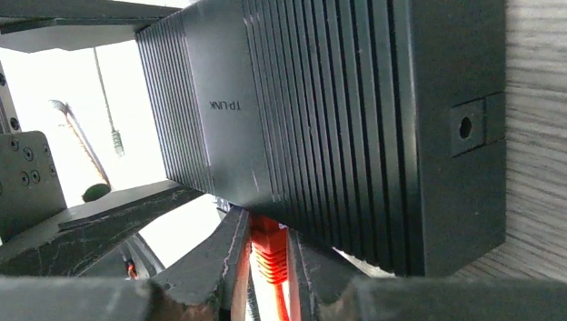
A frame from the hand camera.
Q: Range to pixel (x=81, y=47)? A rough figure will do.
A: Approximately 17 cm.
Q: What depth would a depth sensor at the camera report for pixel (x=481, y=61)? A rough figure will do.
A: Approximately 7 cm.
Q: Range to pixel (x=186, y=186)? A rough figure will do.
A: Approximately 17 cm.
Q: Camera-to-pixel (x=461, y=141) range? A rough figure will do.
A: Approximately 7 cm.
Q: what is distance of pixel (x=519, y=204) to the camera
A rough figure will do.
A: Approximately 8 cm.
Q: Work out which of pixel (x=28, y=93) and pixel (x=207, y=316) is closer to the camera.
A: Pixel (x=207, y=316).
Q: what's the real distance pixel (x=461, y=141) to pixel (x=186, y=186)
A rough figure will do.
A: Approximately 12 cm.
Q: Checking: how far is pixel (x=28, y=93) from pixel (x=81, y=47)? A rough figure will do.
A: Approximately 60 cm.
